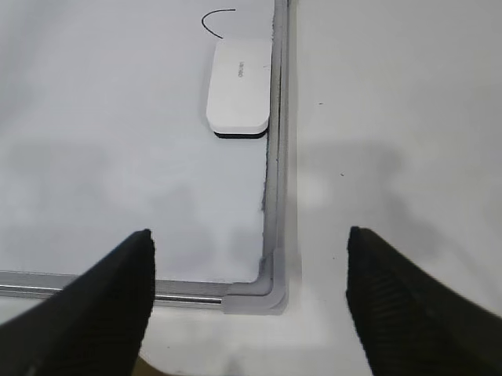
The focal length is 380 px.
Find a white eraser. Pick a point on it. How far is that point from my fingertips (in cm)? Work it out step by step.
Where the fingertips would meet: pixel (249, 254), depth ≈ 12.1 cm
White eraser: pixel (238, 110), depth ≈ 37.5 cm
Forward = object depth − fingertip depth = 37.5 − 12.1 = 25.4 cm
Right of the fingertips ≈ -1.3 cm
Down from the fingertips ≈ -8.8 cm
Total distance = √(forward² + right² + down²) = √(25.4² + (-1.3)² + (-8.8)²) = 26.9 cm
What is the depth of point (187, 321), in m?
0.304
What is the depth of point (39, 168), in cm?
37.4
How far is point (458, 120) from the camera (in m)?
0.413
